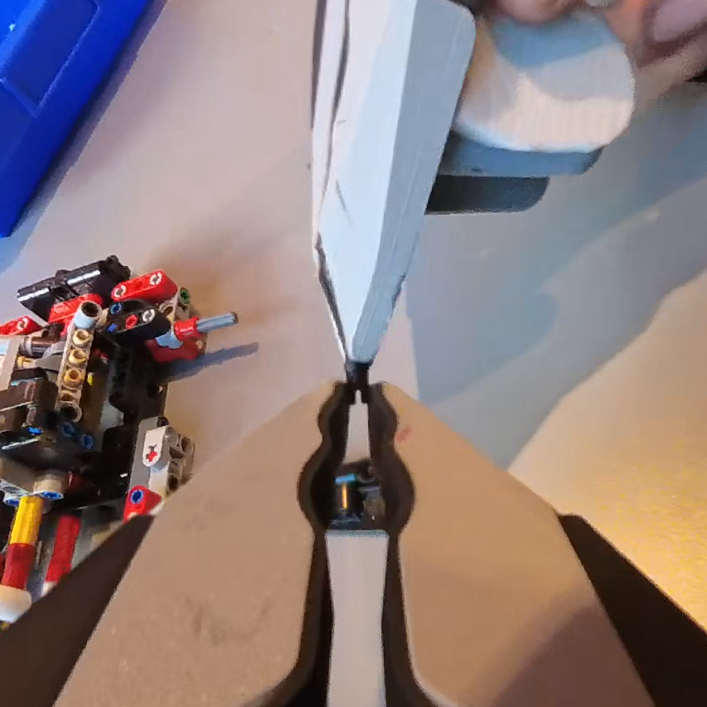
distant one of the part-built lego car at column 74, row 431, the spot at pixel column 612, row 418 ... part-built lego car at column 74, row 431
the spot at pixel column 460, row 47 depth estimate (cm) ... 13
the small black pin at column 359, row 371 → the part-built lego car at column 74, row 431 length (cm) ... 11
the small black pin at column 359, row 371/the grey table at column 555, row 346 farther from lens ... grey table
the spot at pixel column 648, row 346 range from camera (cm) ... 18
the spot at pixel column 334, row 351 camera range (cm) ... 23
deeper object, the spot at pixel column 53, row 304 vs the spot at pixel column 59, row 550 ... spot at pixel column 53, row 304
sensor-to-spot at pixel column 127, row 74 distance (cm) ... 40
